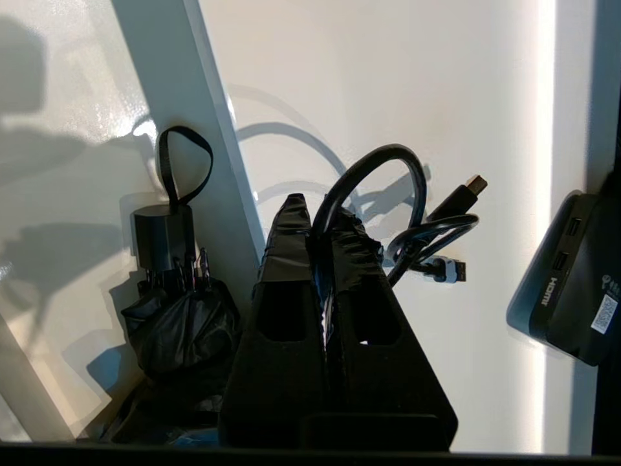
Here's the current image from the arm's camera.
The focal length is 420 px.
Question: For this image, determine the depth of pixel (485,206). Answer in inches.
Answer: 10.9 in

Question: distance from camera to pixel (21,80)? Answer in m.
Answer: 0.220 m

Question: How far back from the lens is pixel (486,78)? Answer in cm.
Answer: 24.5 cm

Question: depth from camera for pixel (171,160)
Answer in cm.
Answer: 27.0 cm

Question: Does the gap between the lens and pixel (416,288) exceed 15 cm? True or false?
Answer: true

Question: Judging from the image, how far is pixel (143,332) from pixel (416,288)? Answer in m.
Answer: 0.176 m

